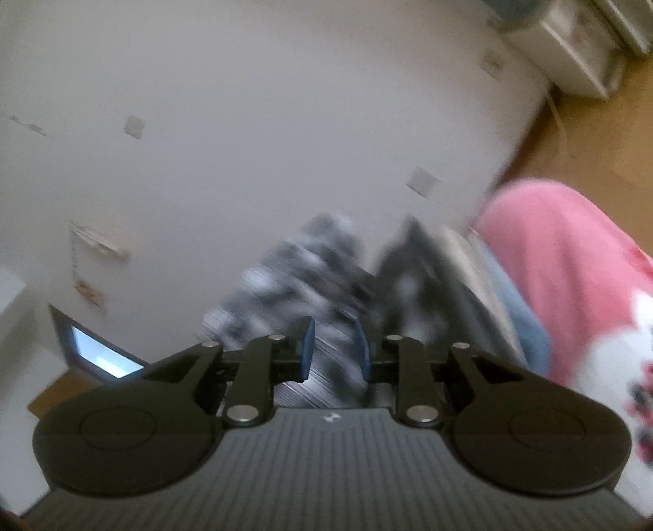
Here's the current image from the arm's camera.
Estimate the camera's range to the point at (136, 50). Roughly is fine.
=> 76 centimeters
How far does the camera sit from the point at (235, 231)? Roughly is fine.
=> 118 centimeters
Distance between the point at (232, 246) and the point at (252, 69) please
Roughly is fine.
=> 70 centimeters
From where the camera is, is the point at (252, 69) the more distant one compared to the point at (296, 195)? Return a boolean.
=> false
